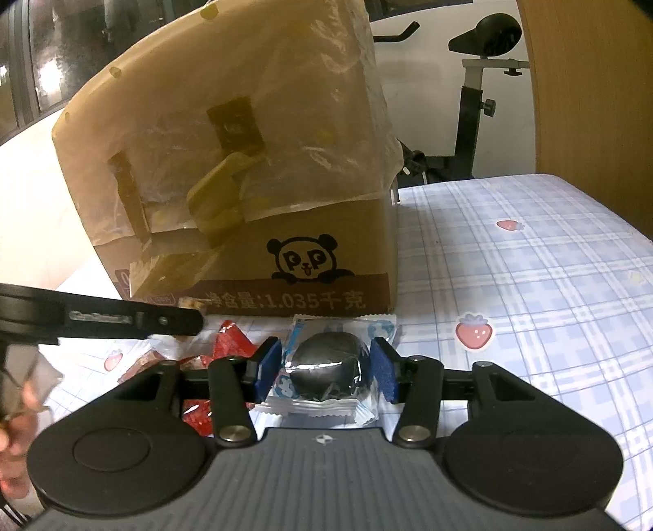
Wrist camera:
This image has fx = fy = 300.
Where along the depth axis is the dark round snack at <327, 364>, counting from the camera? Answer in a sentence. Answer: The dark round snack at <327, 364> is at a depth of 0.13 m.
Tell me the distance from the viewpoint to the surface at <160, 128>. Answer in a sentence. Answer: From where the picture was taken, the surface at <160, 128> is about 0.15 m away.
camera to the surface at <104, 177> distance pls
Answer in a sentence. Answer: From the viewpoint of this photo, the surface at <104, 177> is 0.19 m away.
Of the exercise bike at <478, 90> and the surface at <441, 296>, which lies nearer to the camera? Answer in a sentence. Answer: Between the exercise bike at <478, 90> and the surface at <441, 296>, the lens is nearest to the surface at <441, 296>.
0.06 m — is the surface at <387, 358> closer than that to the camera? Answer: No.
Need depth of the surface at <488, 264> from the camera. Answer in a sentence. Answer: In this image, the depth of the surface at <488, 264> is roughly 0.22 m.
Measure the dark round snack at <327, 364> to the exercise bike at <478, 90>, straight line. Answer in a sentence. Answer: distance from the dark round snack at <327, 364> to the exercise bike at <478, 90> is roughly 0.87 m
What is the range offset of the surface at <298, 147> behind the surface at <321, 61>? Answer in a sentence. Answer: In this image, the surface at <298, 147> is behind the surface at <321, 61> by roughly 0.03 m.
